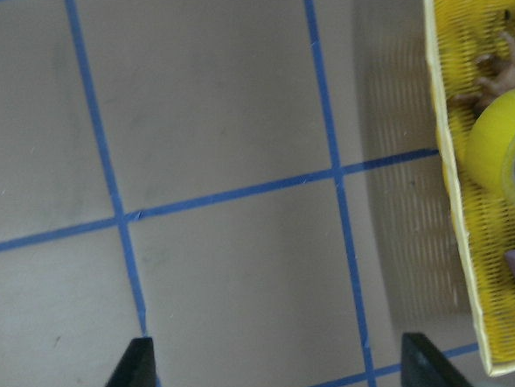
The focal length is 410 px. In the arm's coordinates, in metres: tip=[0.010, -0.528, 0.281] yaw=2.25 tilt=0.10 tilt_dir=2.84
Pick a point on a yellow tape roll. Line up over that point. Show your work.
Yellow tape roll: pixel (492, 159)
Going straight down, the gripper lands at: (234, 236)
Error right in the picture ≈ 0.249 m
Error up in the picture ≈ 0.076 m
Picture right, in the arm's axes = (cos(yaw), sin(yaw)) = (cos(2.25), sin(2.25)) = (-0.628, 0.778)
Picture up, in the arm's axes = (-sin(yaw), cos(yaw)) = (-0.778, -0.628)
Move = error right × picture right + error up × picture up = 0.249 × (-0.628, 0.778) + 0.076 × (-0.778, -0.628) = (-0.216, 0.146) m
Goal = tip + move = (0.010, -0.528) + (-0.216, 0.146) = (-0.206, -0.382) m
Distance to move = √((-0.216)² + 0.146²) = 0.261 m
Lined up before the move (within 0.02 m)? 0.261 ≥ 0.02, so no
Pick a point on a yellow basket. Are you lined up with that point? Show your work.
Yellow basket: pixel (465, 17)
Going straight down, the gripper lands at: (234, 236)
Error right in the picture ≈ 0.251 m
Error up in the picture ≈ 0.228 m
Picture right, in the arm's axes = (cos(yaw), sin(yaw)) = (cos(2.25), sin(2.25)) = (-0.628, 0.778)
Picture up, in the arm's axes = (-sin(yaw), cos(yaw)) = (-0.778, -0.628)
Move = error right × picture right + error up × picture up = 0.251 × (-0.628, 0.778) + 0.228 × (-0.778, -0.628) = (-0.335, 0.052) m
Goal = tip + move = (0.010, -0.528) + (-0.335, 0.052) = (-0.325, -0.476) m
Distance to move = √((-0.335)² + 0.052²) = 0.339 m
Lined up (within 0.02 m)? 0.339 ≥ 0.02, so no
